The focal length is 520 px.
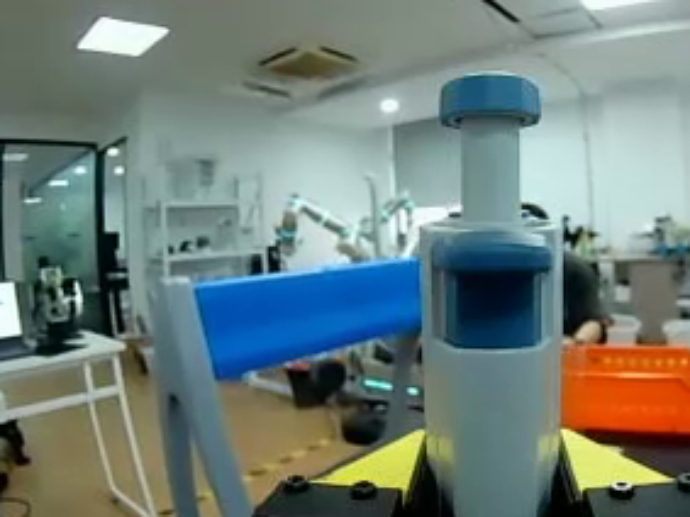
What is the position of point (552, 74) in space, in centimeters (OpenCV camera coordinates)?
(190.4, -177.5, 442.1)

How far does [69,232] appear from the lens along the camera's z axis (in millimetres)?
5385

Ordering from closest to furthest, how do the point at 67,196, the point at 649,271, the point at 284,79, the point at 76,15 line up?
the point at 76,15 → the point at 649,271 → the point at 284,79 → the point at 67,196

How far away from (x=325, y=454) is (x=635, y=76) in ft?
14.48

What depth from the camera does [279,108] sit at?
559.9cm

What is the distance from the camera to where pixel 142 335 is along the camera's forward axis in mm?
4885

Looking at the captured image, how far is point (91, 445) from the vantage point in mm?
2643

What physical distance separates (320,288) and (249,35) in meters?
3.73

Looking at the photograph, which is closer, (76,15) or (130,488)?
(130,488)

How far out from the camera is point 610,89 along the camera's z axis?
466.0 cm

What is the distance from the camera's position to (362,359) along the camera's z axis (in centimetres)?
330.5

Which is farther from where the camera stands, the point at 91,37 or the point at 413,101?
the point at 413,101

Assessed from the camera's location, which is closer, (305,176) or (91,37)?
(91,37)

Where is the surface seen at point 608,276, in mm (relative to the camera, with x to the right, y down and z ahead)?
(2183, 167, 3930)

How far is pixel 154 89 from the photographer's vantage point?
15.439 ft

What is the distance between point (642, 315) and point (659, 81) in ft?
8.35

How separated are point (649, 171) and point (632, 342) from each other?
2.08 m

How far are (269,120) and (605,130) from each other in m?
3.64

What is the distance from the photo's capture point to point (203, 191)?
4948mm

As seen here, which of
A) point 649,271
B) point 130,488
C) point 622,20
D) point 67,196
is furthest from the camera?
point 67,196

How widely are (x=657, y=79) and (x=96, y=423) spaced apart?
5.40m

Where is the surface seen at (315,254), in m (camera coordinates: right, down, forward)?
(-0.331, -0.038, 5.829)

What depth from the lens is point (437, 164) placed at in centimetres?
611.3
